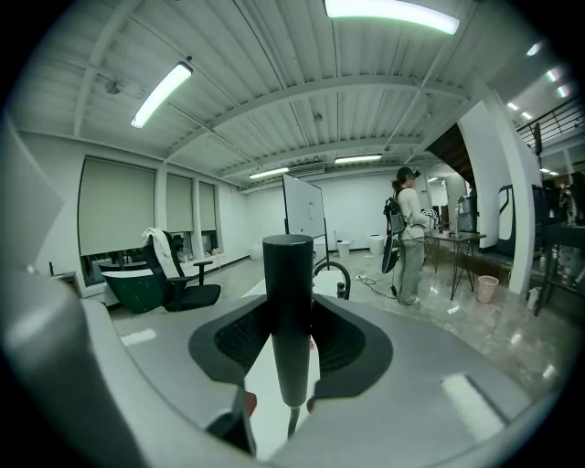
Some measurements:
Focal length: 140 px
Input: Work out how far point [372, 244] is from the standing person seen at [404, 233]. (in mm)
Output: 2713
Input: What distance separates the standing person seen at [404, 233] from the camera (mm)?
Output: 1269
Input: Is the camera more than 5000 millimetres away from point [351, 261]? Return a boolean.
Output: false
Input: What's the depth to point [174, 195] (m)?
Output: 2.677
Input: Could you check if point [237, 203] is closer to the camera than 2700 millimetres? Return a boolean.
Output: false
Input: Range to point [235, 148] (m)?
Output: 2.469
